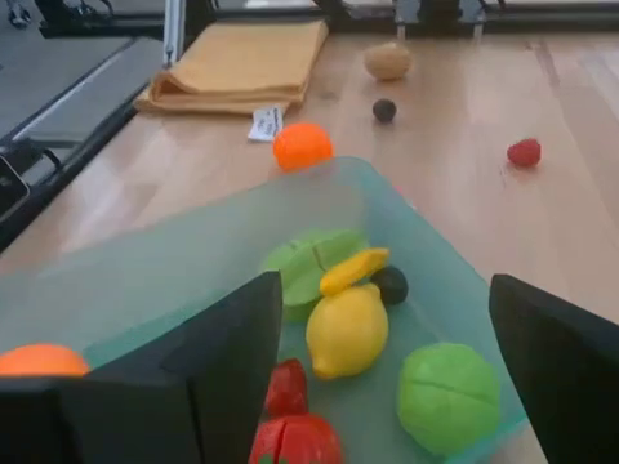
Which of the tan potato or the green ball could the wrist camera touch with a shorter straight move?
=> the green ball
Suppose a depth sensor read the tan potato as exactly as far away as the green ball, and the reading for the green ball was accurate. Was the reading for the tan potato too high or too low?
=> too low
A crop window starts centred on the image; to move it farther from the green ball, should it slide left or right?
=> left
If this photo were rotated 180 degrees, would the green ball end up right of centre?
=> no
